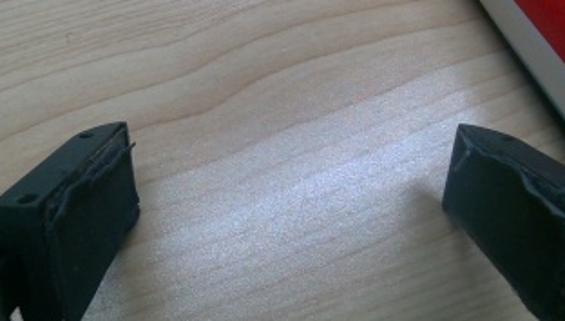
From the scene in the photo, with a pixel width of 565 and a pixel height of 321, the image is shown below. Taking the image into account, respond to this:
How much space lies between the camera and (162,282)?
3.86 inches

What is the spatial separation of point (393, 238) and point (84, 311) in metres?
0.075

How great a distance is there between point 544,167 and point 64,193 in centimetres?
8.7

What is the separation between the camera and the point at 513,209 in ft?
0.250

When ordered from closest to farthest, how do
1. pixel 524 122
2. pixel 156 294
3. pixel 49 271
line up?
pixel 49 271
pixel 156 294
pixel 524 122

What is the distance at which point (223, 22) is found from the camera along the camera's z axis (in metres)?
0.129

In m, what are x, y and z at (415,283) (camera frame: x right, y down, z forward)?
(0.034, 0.031, 0.102)

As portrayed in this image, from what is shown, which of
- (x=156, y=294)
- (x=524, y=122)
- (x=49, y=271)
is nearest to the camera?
(x=49, y=271)

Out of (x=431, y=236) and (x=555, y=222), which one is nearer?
(x=555, y=222)

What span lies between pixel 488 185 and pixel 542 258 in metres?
0.017

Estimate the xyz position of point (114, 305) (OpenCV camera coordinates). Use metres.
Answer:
(-0.041, 0.036, 0.095)

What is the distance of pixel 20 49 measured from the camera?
121 millimetres

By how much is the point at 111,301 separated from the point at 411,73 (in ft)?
0.356

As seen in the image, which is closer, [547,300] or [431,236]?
[547,300]

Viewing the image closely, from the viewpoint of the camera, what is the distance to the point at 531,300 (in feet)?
0.242

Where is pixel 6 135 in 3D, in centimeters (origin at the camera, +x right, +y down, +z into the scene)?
(-8.0, -0.7, 11.0)

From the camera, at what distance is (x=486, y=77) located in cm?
12.7

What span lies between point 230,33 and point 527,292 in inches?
4.15

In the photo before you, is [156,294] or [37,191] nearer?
[37,191]

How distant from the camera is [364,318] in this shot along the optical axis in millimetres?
98

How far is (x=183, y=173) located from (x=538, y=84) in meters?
0.108

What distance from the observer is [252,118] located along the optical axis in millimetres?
117

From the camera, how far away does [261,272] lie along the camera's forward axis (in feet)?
0.329
